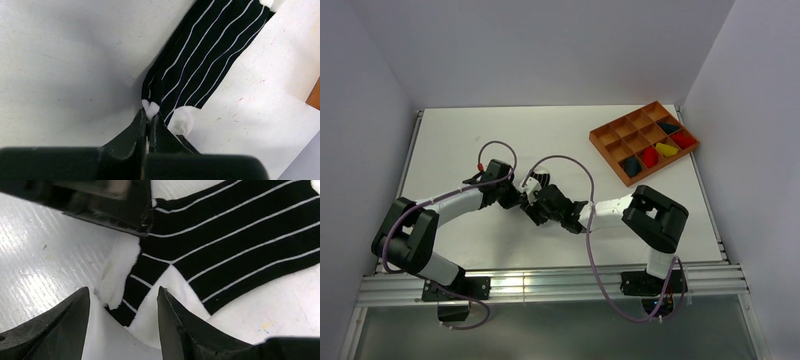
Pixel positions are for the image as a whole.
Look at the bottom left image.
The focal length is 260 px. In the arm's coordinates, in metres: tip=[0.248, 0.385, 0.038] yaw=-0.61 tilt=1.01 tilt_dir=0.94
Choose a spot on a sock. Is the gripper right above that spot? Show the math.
Sock: pixel (243, 245)
Where the gripper would land: (123, 295)
Error right in the image ≈ 0.084 m
Error up in the image ≈ 0.035 m
Image right, in the arm's axes = (cos(yaw), sin(yaw)) = (cos(-0.61), sin(-0.61)) = (0.820, -0.573)
Image up, in the arm's axes = (-sin(yaw), cos(yaw)) = (0.573, 0.820)
Move = error right × image right + error up × image up = 0.084 × (0.820, -0.573) + 0.035 × (0.573, 0.820) = (0.089, -0.019) m
Goal = tip + move = (0.248, 0.385) + (0.089, -0.019) = (0.337, 0.366) m
Length of the move = √(0.089² + (-0.019)²) = 0.091 m
Lined up (within 0.02 m)? 0.091 ≥ 0.02, so no
